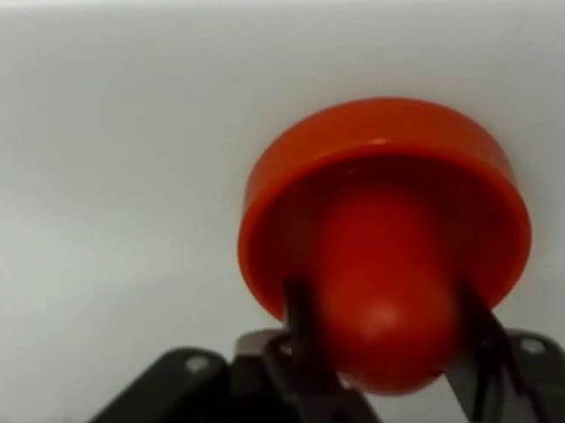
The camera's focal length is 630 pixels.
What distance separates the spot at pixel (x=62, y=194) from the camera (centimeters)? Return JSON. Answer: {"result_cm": 19.1}
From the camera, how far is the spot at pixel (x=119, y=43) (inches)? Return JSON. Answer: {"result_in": 6.3}
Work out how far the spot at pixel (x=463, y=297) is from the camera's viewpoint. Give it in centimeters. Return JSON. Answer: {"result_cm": 15.1}
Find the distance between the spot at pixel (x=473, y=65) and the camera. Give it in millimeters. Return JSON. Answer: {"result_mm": 158}
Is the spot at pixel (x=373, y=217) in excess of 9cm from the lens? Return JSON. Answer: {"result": true}
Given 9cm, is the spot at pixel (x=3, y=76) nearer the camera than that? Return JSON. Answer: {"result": false}
